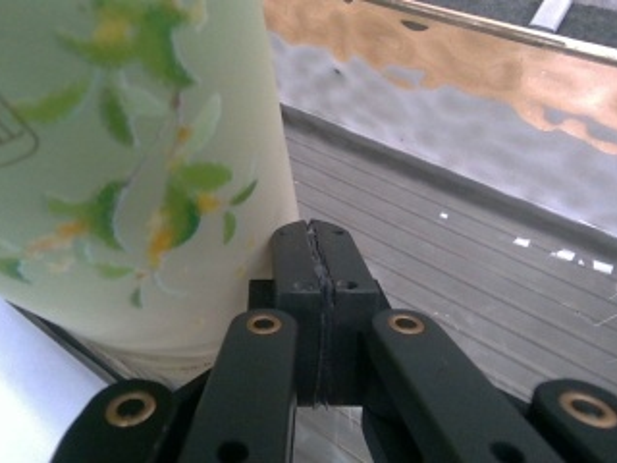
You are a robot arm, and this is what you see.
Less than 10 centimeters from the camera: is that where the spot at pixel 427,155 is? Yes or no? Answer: no
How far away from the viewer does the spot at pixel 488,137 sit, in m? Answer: It's about 0.179 meters away.
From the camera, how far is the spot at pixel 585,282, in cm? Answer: Close to 17.8 centimeters.
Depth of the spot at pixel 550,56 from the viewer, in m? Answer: About 0.139 meters from the camera.
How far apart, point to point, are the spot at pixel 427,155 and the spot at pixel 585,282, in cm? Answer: I'd say 8.4 centimeters.
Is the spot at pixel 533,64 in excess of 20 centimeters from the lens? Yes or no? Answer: no
